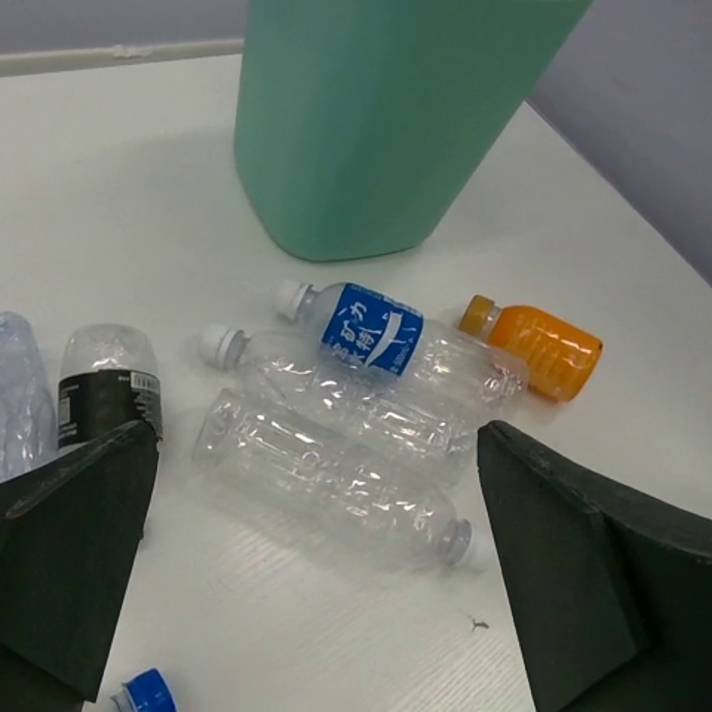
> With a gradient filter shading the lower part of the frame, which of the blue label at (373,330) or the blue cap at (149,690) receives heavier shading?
the blue cap
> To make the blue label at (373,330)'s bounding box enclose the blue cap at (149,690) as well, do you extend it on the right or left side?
left
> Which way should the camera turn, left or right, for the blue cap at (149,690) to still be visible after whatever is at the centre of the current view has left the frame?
left
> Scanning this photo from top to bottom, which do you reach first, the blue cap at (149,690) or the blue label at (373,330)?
the blue label
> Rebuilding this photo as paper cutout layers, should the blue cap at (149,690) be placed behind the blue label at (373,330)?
no
